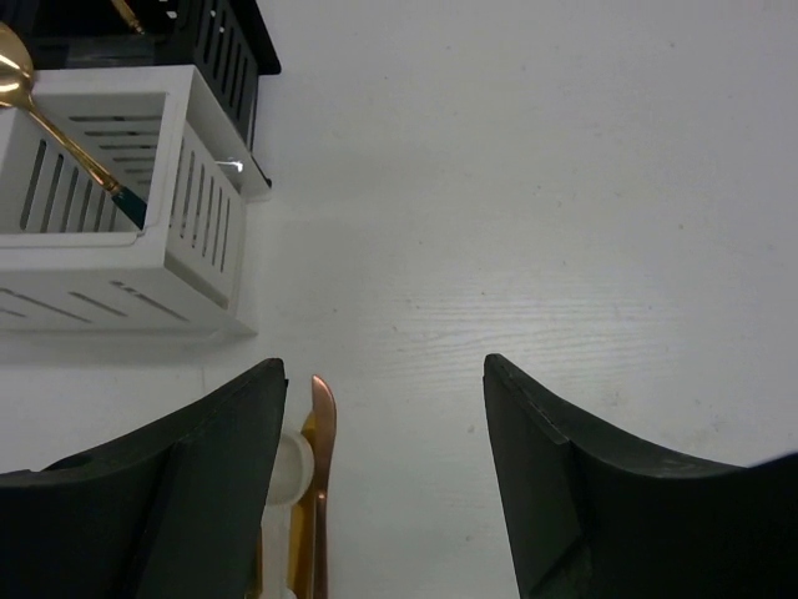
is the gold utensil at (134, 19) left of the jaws Yep.
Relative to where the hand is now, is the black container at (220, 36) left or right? left
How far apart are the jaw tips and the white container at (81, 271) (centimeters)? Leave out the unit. 15.3
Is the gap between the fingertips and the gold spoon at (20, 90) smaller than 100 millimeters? Nope.
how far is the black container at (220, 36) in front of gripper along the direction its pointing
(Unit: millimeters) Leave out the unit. 228
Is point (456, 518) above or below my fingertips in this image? Below.
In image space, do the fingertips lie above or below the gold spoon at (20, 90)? Below.
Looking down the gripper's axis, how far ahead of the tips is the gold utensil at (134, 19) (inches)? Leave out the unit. 9.3
